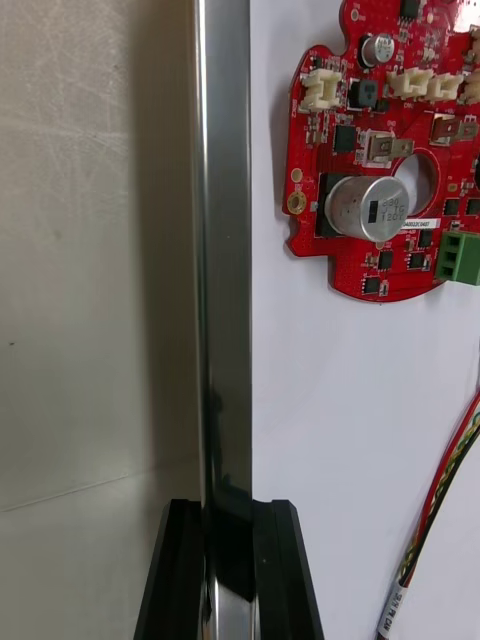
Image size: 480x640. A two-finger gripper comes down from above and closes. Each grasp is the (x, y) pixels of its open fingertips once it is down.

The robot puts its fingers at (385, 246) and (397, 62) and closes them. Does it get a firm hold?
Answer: No

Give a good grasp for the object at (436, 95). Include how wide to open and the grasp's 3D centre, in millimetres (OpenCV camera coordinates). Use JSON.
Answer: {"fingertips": [[413, 139], [425, 37]], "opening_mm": 29, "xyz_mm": [59, -73, 124]}

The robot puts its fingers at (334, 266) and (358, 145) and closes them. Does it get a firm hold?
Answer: Yes

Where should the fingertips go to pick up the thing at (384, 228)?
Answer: [[354, 276], [360, 136]]

